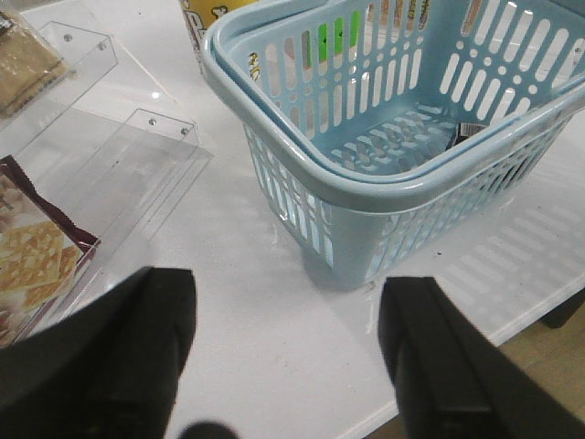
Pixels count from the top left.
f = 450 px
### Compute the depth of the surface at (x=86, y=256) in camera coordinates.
Around 42.3 cm.

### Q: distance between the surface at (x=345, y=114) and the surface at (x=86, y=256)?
Roughly 30.6 cm in a straight line.

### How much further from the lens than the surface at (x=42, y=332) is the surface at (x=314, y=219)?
28.7 cm farther.

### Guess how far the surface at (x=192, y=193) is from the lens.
49.7 cm or so.

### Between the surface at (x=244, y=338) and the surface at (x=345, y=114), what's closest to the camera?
The nearer one is the surface at (x=244, y=338).

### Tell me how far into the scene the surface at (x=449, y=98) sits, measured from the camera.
I'd estimate 53.8 cm.

